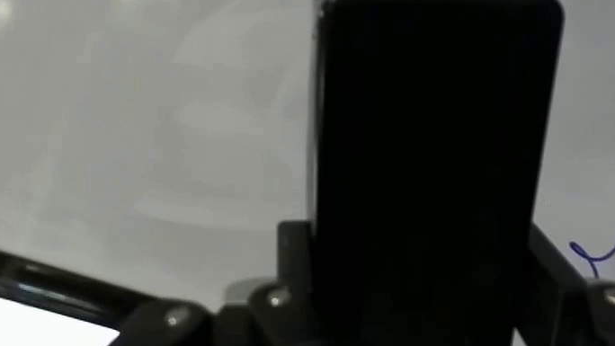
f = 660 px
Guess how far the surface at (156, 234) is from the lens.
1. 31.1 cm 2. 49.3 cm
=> 1. 31.1 cm
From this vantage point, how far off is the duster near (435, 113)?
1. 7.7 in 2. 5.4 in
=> 2. 5.4 in
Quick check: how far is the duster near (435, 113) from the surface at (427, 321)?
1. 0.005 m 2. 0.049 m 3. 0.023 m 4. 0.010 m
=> 2. 0.049 m
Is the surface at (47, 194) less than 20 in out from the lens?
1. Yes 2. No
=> 1. Yes
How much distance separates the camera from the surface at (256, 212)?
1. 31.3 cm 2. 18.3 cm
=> 1. 31.3 cm
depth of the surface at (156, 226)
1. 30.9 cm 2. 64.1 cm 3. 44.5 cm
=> 1. 30.9 cm
